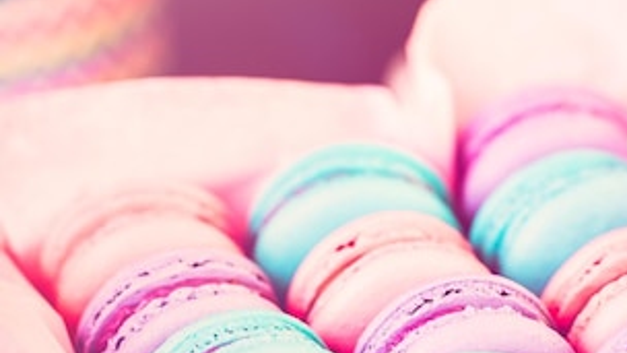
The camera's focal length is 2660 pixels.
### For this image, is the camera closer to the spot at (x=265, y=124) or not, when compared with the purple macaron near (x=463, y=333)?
no

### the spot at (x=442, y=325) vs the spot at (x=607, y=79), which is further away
the spot at (x=607, y=79)

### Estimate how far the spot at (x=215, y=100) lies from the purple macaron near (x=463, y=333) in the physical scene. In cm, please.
13.0 centimetres

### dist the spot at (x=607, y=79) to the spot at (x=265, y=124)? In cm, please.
9.8 centimetres

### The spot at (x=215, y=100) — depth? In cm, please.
66.0 centimetres

